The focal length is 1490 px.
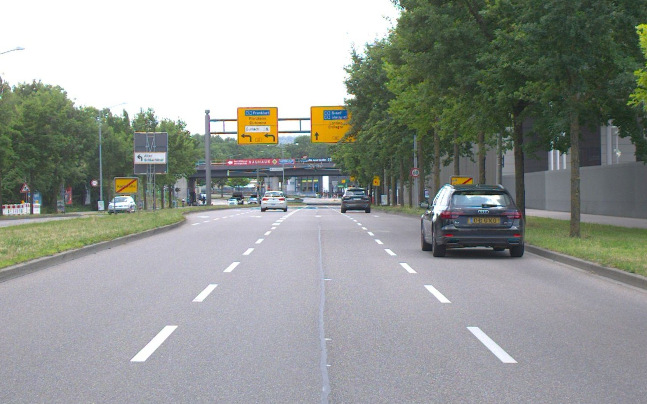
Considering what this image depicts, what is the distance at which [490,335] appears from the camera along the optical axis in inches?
566

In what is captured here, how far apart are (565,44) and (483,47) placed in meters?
8.75

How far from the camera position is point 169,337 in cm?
1397

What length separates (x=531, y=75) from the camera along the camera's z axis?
40794 mm

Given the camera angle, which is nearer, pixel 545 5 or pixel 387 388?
pixel 387 388

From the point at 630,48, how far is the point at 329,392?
25737 millimetres

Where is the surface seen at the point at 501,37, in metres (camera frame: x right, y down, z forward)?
(5.13, -4.69, 42.70)

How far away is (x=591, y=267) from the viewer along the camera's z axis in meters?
25.6

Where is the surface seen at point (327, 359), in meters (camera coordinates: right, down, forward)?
(0.04, 1.30, 12.36)

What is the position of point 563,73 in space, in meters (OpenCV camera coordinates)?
(5.64, -2.99, 34.87)

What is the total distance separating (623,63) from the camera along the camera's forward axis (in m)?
34.6

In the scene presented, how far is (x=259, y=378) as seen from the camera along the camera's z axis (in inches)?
436

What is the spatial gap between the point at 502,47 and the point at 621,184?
24.7 metres

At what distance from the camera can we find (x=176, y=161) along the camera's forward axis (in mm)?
71548

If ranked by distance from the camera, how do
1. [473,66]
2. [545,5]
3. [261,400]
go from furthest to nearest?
1. [473,66]
2. [545,5]
3. [261,400]

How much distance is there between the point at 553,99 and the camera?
4073 centimetres

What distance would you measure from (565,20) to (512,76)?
7.31 m

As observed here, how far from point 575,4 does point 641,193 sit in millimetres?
29320

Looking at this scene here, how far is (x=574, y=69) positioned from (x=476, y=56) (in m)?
7.54

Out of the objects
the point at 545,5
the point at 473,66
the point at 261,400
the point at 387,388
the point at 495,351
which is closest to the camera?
the point at 261,400

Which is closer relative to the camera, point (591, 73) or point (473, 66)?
point (591, 73)

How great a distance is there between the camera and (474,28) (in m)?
41.7

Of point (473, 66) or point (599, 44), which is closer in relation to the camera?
point (599, 44)
